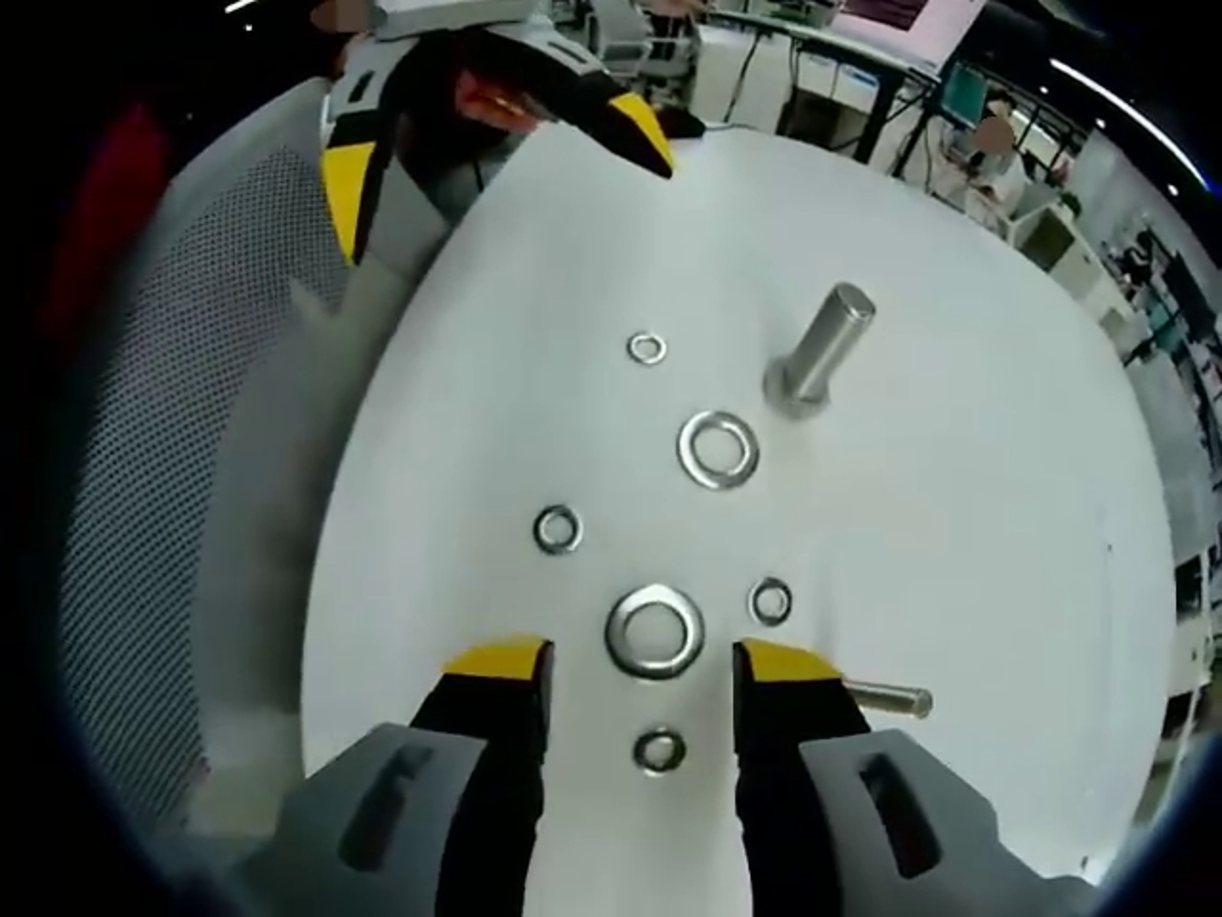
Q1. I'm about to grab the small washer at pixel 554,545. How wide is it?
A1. I'd say 0.018m.

